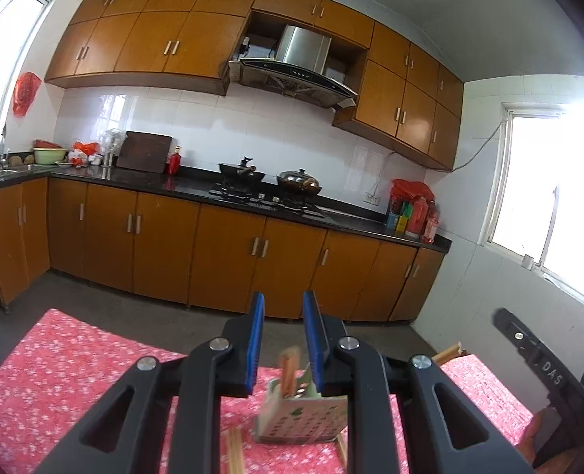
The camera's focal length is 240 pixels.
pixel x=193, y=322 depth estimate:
1.31m
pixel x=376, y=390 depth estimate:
0.06m
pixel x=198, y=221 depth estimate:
1.24m
